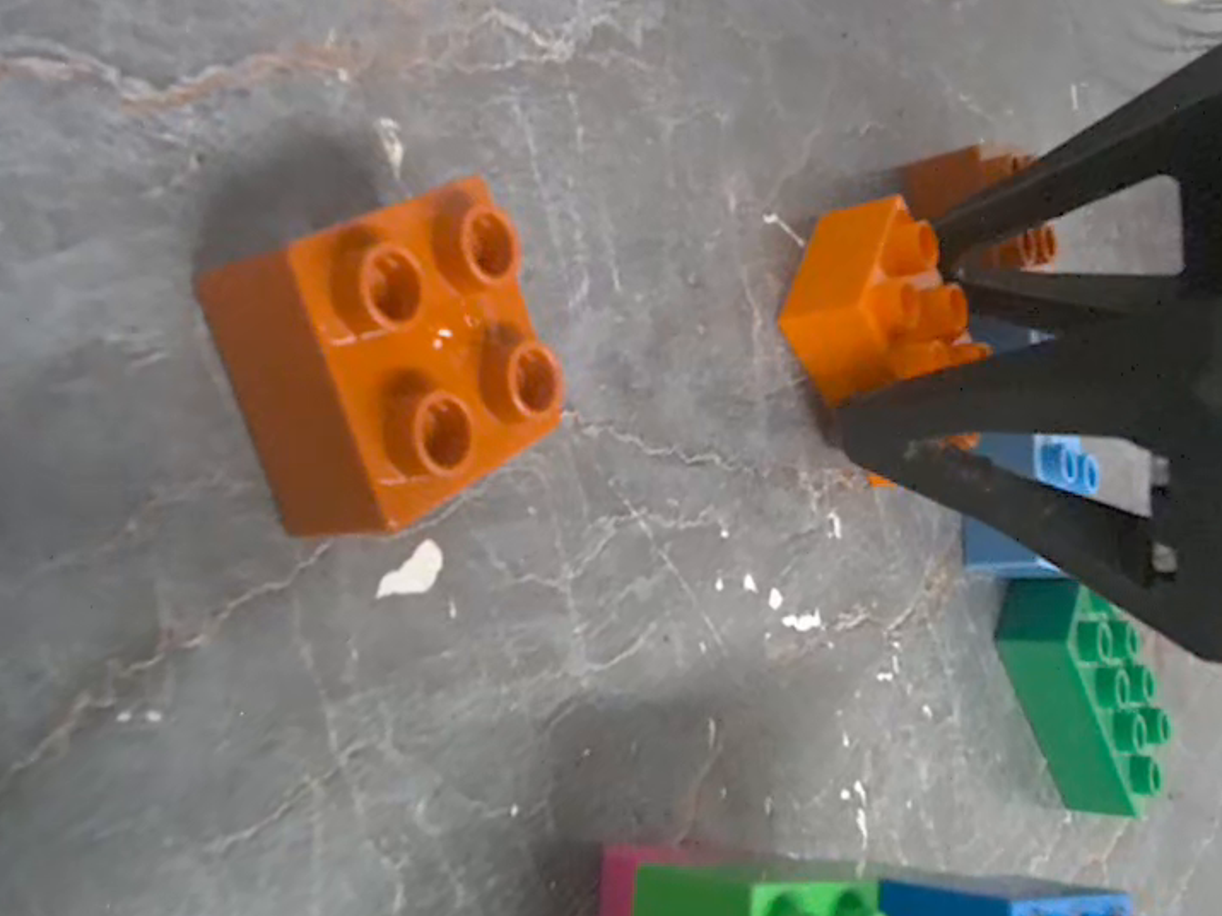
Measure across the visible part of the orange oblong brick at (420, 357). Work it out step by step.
True size ≈ 3.6 cm
Endpoints: (244, 422), (530, 318)
Apparent size = √((530 - 244)² + (422 - 318)²) = 304 px
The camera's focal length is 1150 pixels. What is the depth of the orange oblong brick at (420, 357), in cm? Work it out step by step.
Depth = focal length × true size / apparent size = 1150 × 3.6 / 304 = 13.6 cm
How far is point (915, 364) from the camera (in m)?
0.229
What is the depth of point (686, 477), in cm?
20.0
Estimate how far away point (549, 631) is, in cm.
17.0
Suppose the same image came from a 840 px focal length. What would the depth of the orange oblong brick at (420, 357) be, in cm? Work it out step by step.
Depth = focal length × true size / apparent size = 840 × 3.6 / 304 = 9.9 cm
